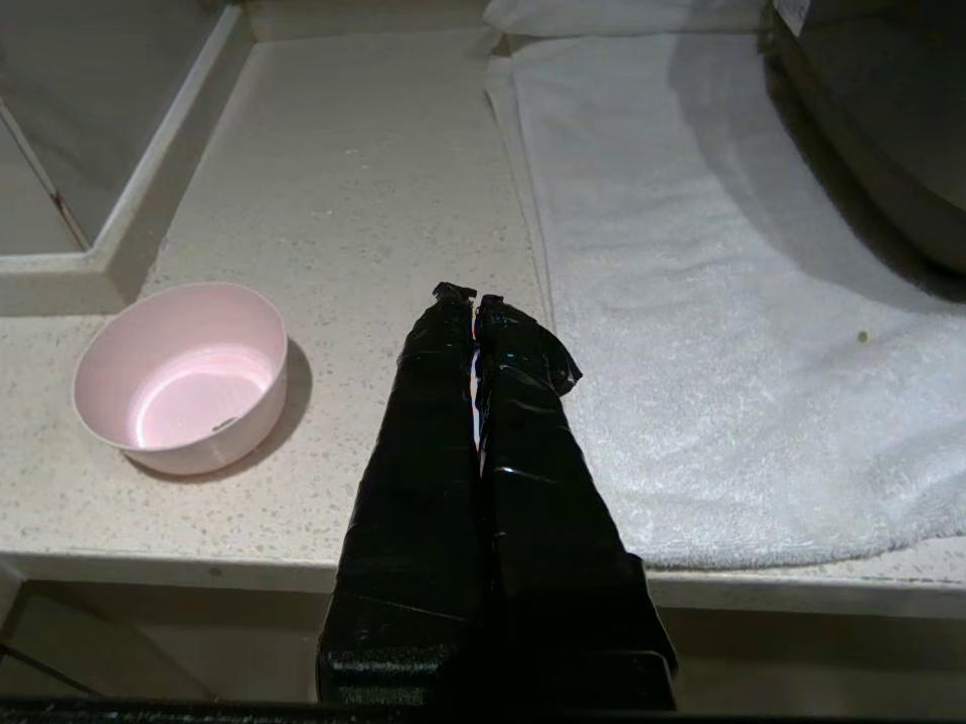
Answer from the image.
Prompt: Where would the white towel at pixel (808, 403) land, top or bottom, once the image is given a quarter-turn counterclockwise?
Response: Top

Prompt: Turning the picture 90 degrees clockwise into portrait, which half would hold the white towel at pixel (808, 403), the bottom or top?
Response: Bottom

